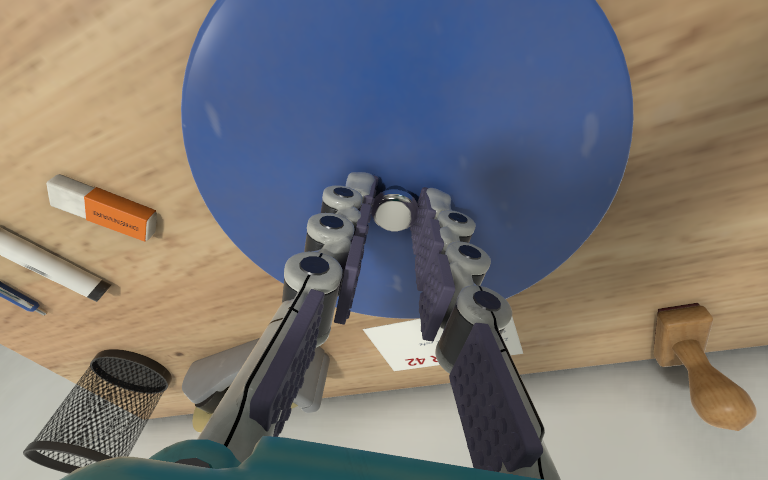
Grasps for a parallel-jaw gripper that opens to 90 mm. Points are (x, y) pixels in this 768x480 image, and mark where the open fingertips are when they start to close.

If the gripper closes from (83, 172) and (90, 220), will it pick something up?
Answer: Yes

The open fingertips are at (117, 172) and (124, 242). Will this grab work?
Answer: Yes

